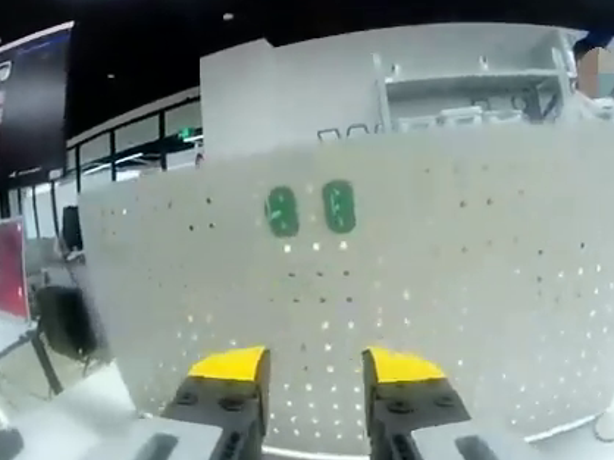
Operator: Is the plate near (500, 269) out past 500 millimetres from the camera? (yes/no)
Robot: no
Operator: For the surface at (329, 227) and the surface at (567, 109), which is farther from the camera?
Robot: It's the surface at (567, 109).
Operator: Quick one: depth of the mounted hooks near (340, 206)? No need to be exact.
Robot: I'd estimate 261 millimetres.
